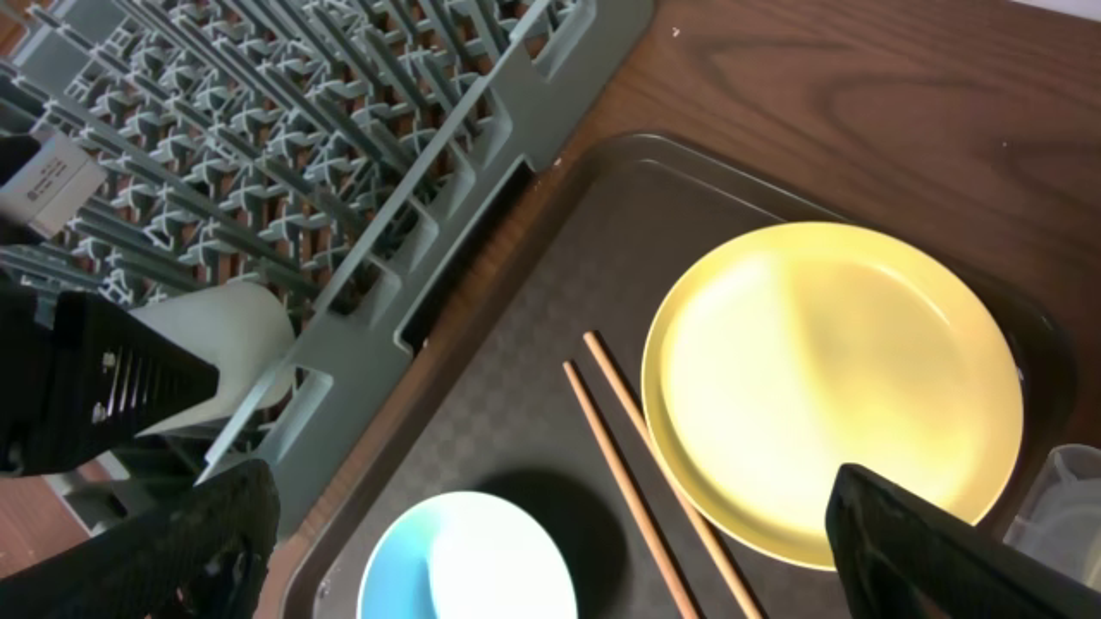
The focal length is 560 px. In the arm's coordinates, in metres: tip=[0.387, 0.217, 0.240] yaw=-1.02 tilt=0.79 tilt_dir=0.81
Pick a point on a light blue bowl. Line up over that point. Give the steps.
Light blue bowl: pixel (465, 561)
Where the gripper would land: (655, 502)
Offset right in the picture: about -0.113 m
Offset up in the picture: about -0.034 m
Picture right, in the arm's axes = (cos(yaw), sin(yaw)) = (cos(-1.02), sin(-1.02)) = (0.523, -0.852)
Picture up, in the arm's axes = (-sin(yaw), cos(yaw)) = (0.852, 0.523)
Move = offset right * picture right + offset up * picture up = -0.113 * (0.523, -0.852) + (-0.034) * (0.852, 0.523) = (-0.088, 0.078) m
Target = tip + move = (0.387, 0.217) + (-0.088, 0.078) = (0.299, 0.295) m
Length of the move = sqrt((-0.088)^2 + 0.078^2) = 0.118 m
Lined up to begin with (within 0.02 m)? 0.118 >= 0.02, so no
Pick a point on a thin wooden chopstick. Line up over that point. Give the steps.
Thin wooden chopstick: pixel (713, 544)
Where the gripper would land: (655, 502)
Offset right in the picture: about 0.030 m
Offset up in the picture: about -0.022 m
Picture right, in the arm's axes = (cos(yaw), sin(yaw)) = (cos(-1.02), sin(-1.02)) = (0.523, -0.852)
Picture up, in the arm's axes = (-sin(yaw), cos(yaw)) = (0.852, 0.523)
Move = offset right * picture right + offset up * picture up = 0.030 * (0.523, -0.852) + (-0.022) * (0.852, 0.523) = (-0.003, -0.037) m
Target = tip + move = (0.387, 0.217) + (-0.003, -0.037) = (0.384, 0.180) m
Length of the move = sqrt((-0.003)^2 + (-0.037)^2) = 0.037 m
Lined up to begin with (within 0.02 m)? 0.037 >= 0.02, so no
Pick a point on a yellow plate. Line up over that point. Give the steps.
Yellow plate: pixel (828, 360)
Where the gripper would land: (655, 502)
Offset right in the picture: about 0.102 m
Offset up in the picture: about 0.077 m
Picture right, in the arm's axes = (cos(yaw), sin(yaw)) = (cos(-1.02), sin(-1.02)) = (0.523, -0.852)
Picture up, in the arm's axes = (-sin(yaw), cos(yaw)) = (0.852, 0.523)
Move = offset right * picture right + offset up * picture up = 0.102 * (0.523, -0.852) + 0.077 * (0.852, 0.523) = (0.119, -0.047) m
Target = tip + move = (0.387, 0.217) + (0.119, -0.047) = (0.506, 0.170) m
Length of the move = sqrt(0.119^2 + (-0.047)^2) = 0.128 m
Lined up to begin with (within 0.02 m)? 0.128 >= 0.02, so no
